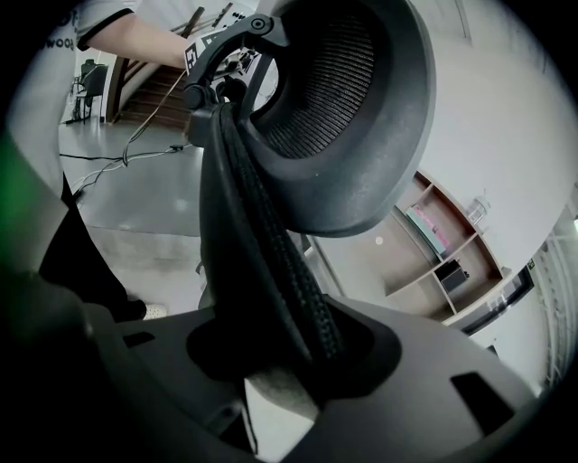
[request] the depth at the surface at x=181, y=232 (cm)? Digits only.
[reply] 72.6
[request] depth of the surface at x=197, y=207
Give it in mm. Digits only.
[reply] 922
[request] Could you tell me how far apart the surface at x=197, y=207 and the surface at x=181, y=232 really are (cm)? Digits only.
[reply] 27.4
